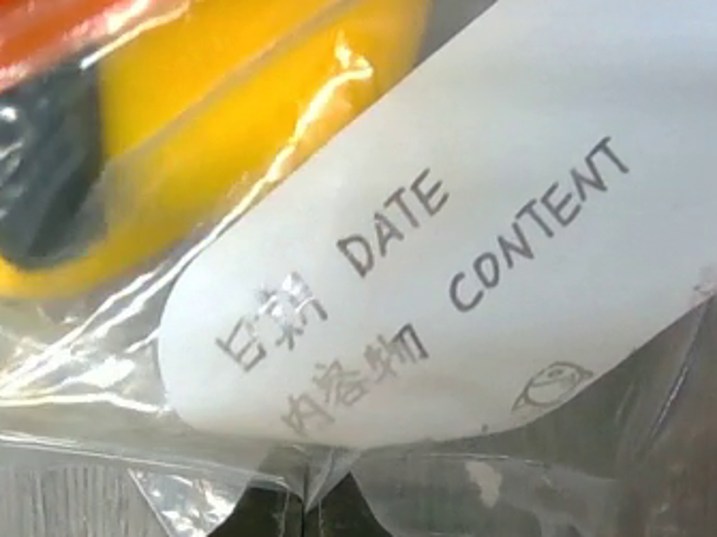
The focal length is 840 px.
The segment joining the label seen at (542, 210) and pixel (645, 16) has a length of 22 millimetres.
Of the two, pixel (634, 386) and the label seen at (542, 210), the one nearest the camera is the label seen at (542, 210).
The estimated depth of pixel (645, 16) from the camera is 92 millimetres.
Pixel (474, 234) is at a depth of 92 millimetres.
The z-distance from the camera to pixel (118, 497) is 184 millimetres.
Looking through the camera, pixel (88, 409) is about 101 millimetres away.
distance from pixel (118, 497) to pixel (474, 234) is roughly 127 millimetres
